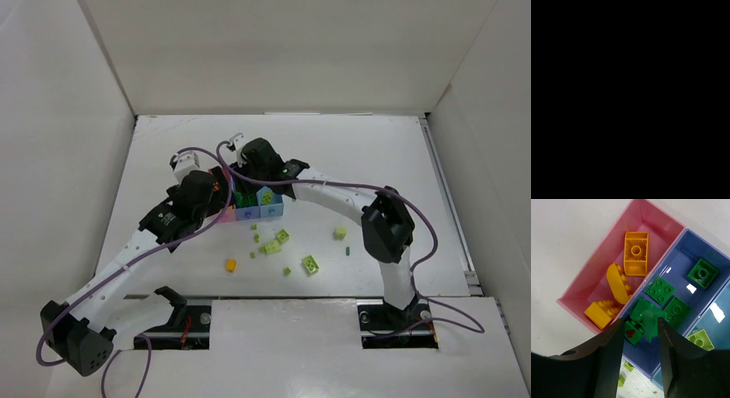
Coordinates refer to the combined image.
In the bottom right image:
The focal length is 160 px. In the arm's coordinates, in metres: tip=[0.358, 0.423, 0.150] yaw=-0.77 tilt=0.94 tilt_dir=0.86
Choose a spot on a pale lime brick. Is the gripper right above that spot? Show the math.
Pale lime brick: pixel (699, 339)
Where the gripper would land: (647, 317)
Gap right in the image ≈ 0.074 m
Gap up in the image ≈ -0.033 m
Image right, in the arm's axes = (cos(yaw), sin(yaw)) = (cos(-0.77), sin(-0.77)) = (0.718, -0.696)
Image up, in the arm's axes = (-sin(yaw), cos(yaw)) = (0.696, 0.718)
Move = gap right × image right + gap up × image up = 0.074 × (0.718, -0.696) + (-0.033) × (0.696, 0.718) = (0.030, -0.075) m
Goal = tip + move = (0.358, 0.423) + (0.030, -0.075) = (0.388, 0.348) m
Length of the move = √(0.030² + (-0.075)²) = 0.081 m
Lined up (within 0.02 m)? 0.081 ≥ 0.02, so no
